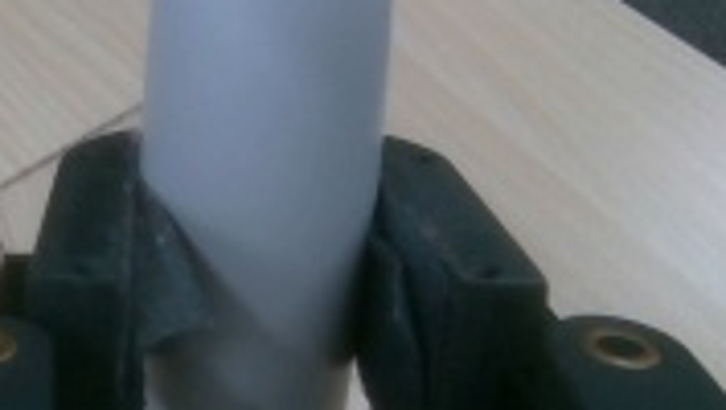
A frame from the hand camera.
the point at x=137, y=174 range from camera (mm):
91
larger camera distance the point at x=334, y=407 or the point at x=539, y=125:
point at x=539, y=125
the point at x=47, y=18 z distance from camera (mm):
410
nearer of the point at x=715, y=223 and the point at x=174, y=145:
point at x=174, y=145
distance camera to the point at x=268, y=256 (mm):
88
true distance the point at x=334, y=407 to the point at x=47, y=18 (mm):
361
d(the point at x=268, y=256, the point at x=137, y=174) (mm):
16
